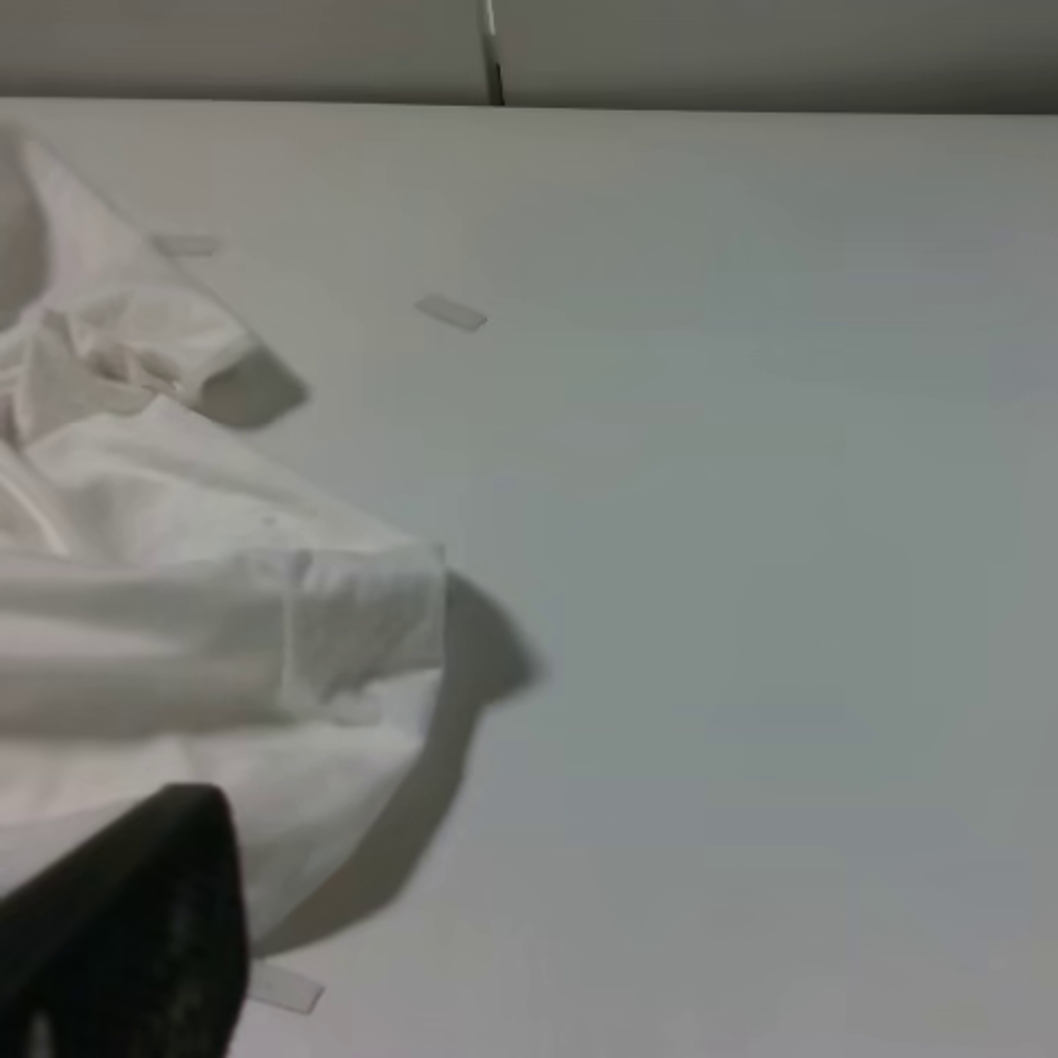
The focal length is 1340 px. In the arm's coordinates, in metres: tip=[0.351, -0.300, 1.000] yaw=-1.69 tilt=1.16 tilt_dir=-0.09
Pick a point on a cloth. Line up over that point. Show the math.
Cloth: pixel (212, 622)
Where the gripper would land: below the image
Offset right in the image: about -0.159 m
Offset up in the image: about 0.212 m
Image right, in the arm's axes = (cos(yaw), sin(yaw)) = (cos(-1.69), sin(-1.69)) = (-0.119, -0.993)
Image up, in the arm's axes = (-sin(yaw), cos(yaw)) = (0.993, -0.119)
Move = offset right * image right + offset up * image up = -0.159 * (-0.119, -0.993) + 0.212 * (0.993, -0.119) = (0.229, 0.133) m
New position = tip + move = (0.351, -0.300) + (0.229, 0.133) = (0.580, -0.167) m
Length of the move = sqrt(0.229^2 + 0.133^2) = 0.265 m
Lined up before the move (within 0.02 m)? 0.265 >= 0.02, so no
